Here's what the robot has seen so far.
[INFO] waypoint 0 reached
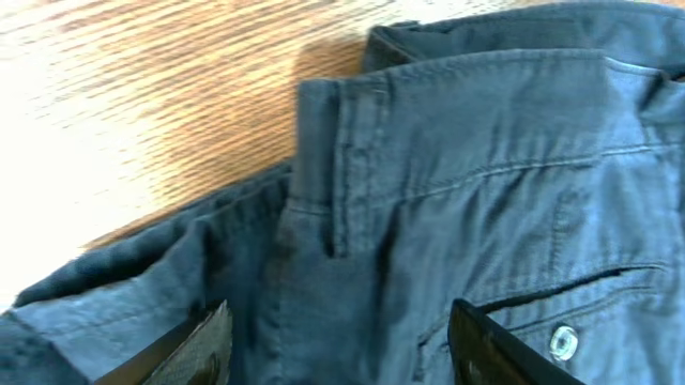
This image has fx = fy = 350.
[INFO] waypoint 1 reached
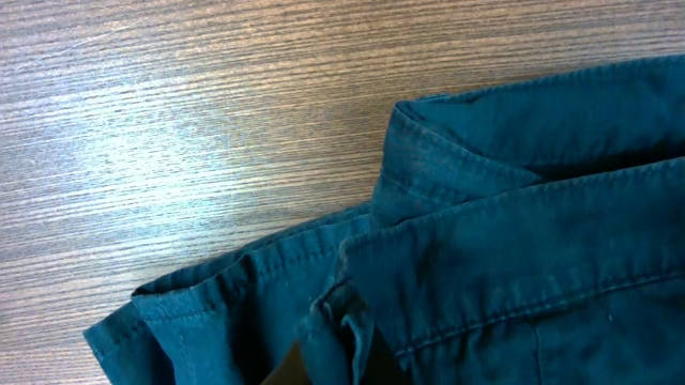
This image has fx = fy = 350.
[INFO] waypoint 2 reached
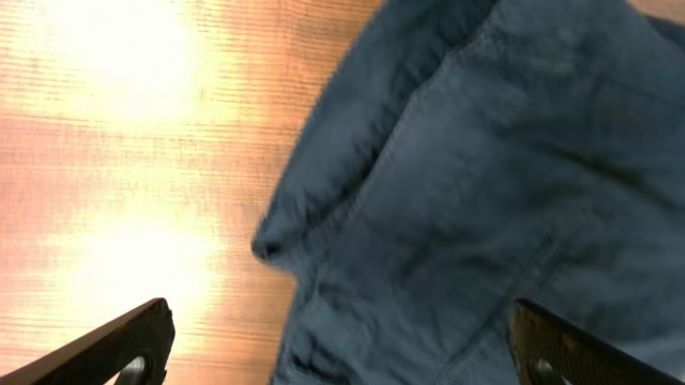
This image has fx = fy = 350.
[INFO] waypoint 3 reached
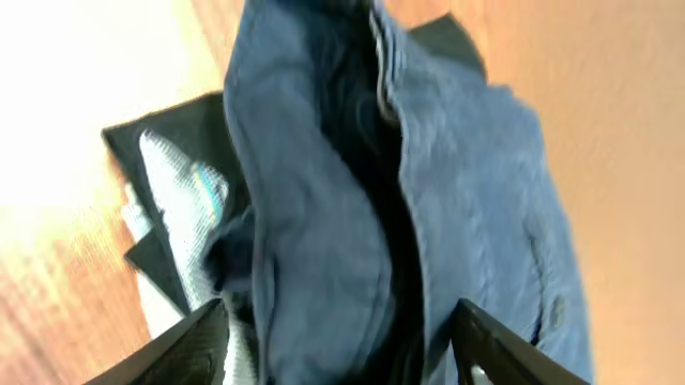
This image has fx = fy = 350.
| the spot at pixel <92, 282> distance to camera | 15.9 cm. |
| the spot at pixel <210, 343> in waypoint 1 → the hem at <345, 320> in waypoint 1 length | 8.3 cm. |
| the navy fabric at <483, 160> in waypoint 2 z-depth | 17.6 cm. |
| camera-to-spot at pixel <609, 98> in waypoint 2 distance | 16.8 cm. |
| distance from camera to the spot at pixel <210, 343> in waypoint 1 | 13.6 cm. |
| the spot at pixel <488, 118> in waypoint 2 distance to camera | 16.8 cm. |
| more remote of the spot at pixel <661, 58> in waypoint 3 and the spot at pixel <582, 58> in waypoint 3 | The spot at pixel <582, 58> in waypoint 3. |
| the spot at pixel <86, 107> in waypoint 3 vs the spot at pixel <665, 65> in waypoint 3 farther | The spot at pixel <665, 65> in waypoint 3. |
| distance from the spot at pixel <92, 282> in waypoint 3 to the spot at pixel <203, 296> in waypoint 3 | 6.7 cm. |
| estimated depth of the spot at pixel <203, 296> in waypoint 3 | 13.4 cm. |
